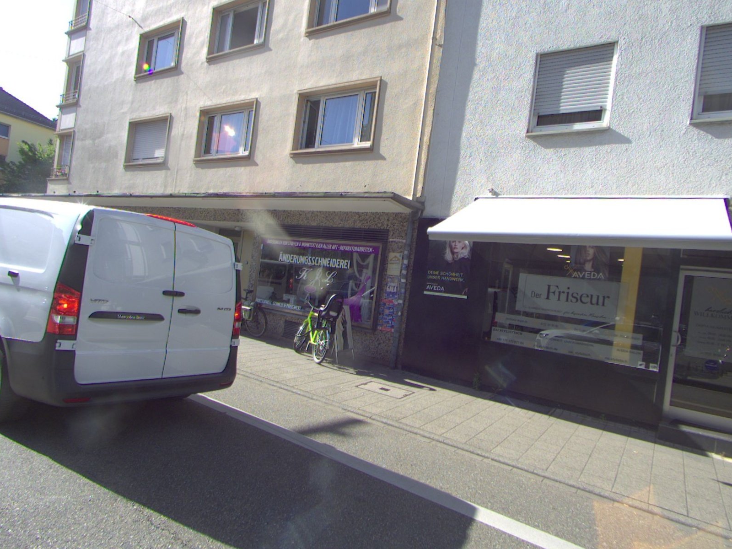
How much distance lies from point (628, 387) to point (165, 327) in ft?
20.1

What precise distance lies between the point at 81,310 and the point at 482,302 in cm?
593

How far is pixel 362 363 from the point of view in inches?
343

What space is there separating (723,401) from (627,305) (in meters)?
3.77

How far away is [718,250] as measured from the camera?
455 cm

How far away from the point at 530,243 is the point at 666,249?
1.41 metres

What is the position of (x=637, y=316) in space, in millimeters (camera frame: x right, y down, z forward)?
(3937, 590, 6492)

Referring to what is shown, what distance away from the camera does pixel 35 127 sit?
4382cm

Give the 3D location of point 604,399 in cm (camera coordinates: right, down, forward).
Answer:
(350, 177, 654)

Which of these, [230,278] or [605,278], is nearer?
[230,278]

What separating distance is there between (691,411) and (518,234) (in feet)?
15.3

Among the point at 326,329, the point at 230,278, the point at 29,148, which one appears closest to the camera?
the point at 230,278

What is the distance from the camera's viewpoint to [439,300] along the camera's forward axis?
8.21m

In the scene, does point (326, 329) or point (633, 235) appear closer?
point (633, 235)

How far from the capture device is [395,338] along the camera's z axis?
8485 mm

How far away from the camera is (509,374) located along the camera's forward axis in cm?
733

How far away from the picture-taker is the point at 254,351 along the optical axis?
882 cm

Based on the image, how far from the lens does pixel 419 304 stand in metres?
8.35

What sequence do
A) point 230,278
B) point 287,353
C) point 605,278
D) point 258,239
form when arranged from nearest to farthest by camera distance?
point 230,278
point 605,278
point 287,353
point 258,239

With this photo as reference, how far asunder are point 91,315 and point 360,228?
632cm

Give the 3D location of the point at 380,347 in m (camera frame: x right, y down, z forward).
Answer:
(0.30, 1.37, 8.81)

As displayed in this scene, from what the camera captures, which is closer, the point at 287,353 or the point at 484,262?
the point at 484,262

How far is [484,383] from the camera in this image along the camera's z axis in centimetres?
756
